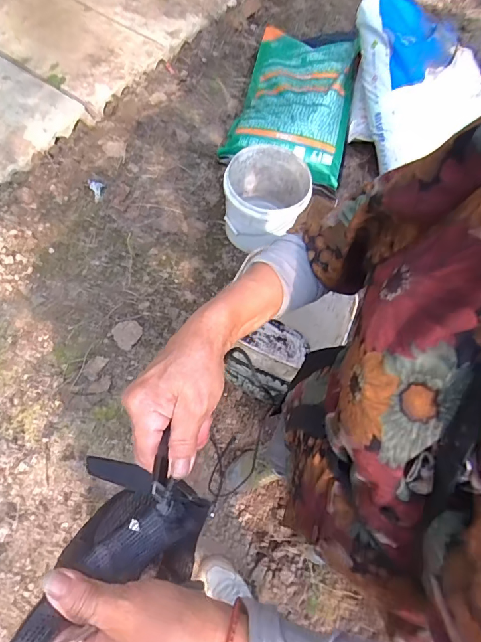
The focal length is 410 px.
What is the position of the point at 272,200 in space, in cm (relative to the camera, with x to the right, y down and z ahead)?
(11.6, -44.4, 149.6)

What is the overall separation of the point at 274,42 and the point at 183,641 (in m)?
1.98

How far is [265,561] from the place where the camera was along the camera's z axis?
1.12 metres

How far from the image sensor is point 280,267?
0.36 m

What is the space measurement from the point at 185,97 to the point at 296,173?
710 mm

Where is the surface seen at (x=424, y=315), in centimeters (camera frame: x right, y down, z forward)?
(10.4, -0.3, 23.6)

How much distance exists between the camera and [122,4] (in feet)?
5.68

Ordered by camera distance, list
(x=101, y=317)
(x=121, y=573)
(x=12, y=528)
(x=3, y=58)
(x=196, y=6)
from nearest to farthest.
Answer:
(x=121, y=573)
(x=12, y=528)
(x=101, y=317)
(x=3, y=58)
(x=196, y=6)

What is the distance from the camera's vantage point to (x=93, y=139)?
5.108ft

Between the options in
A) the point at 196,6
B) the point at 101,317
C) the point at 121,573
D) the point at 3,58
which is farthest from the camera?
the point at 196,6

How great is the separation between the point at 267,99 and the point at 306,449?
4.879ft

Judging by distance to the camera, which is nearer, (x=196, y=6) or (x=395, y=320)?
(x=395, y=320)

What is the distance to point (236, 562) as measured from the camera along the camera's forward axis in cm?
111.7

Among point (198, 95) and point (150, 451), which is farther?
point (198, 95)

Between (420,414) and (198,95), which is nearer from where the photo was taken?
(420,414)

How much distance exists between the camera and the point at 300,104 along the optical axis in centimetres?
150.9

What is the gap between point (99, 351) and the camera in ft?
4.12

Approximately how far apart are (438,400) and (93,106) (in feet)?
5.90

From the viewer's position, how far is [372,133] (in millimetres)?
1572

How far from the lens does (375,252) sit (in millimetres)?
299

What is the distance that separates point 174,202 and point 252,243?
36.0 centimetres

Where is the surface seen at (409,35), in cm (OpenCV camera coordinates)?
(61.5, -104.5, 149.1)

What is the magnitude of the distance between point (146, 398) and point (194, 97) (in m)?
1.75
